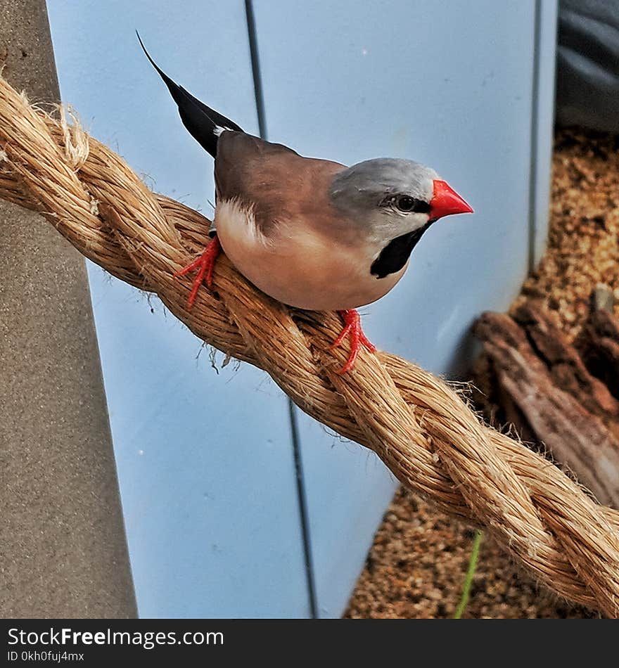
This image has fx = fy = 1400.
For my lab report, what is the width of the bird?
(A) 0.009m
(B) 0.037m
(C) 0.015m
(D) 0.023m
B
